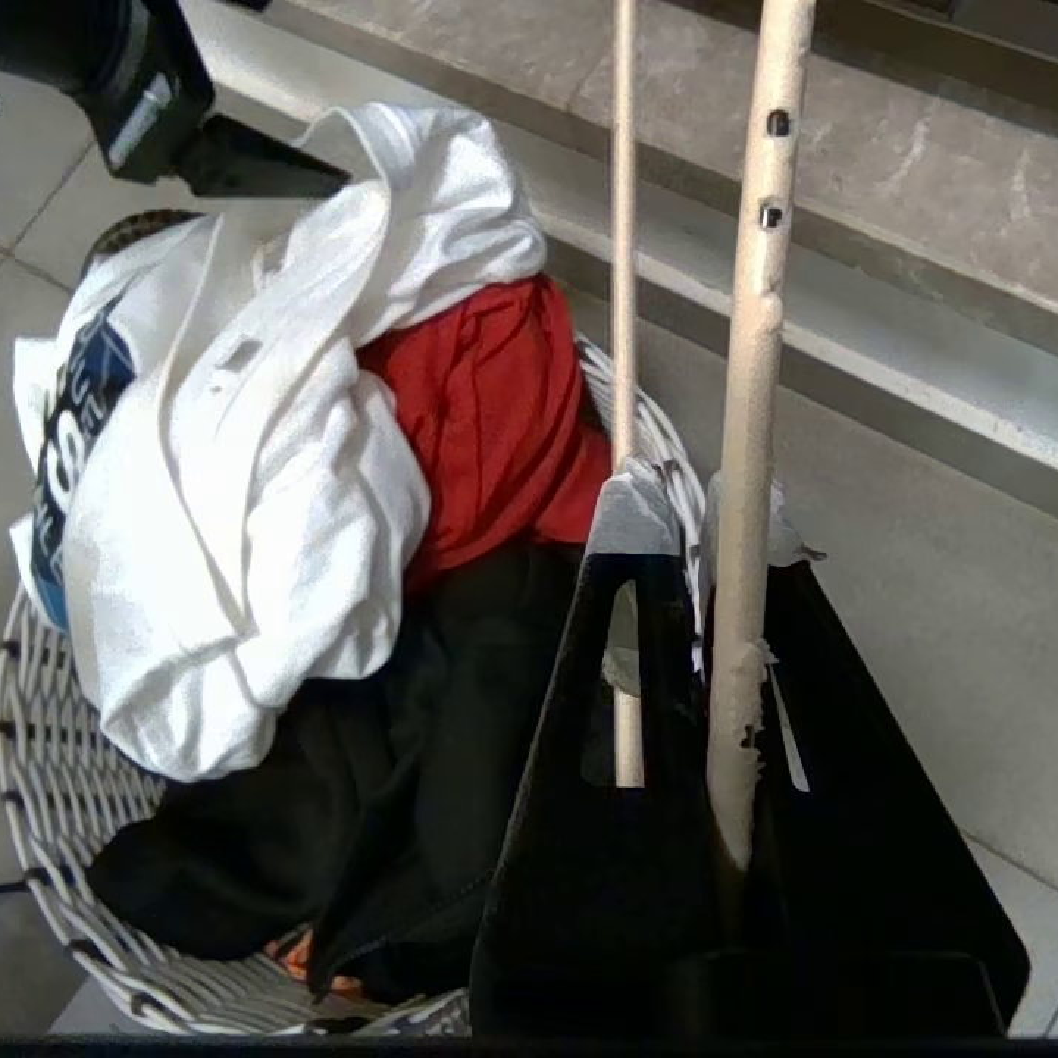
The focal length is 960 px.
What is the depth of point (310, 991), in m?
0.416
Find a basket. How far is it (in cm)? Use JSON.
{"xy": [77, 791], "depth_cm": 48.5}
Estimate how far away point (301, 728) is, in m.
0.435
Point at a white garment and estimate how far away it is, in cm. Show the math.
Position in the image: (246, 519)
Opposite edges: (153, 769), (412, 109)
Apparent span = √((412 − 153)² + (769 − 109)²) = 709 px
True span ≈ 28.5 cm
Distance = focal length × true span ÷ apparent span = 960 × 28.5 ÷ 709 = 38.6 cm
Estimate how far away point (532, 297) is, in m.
0.428
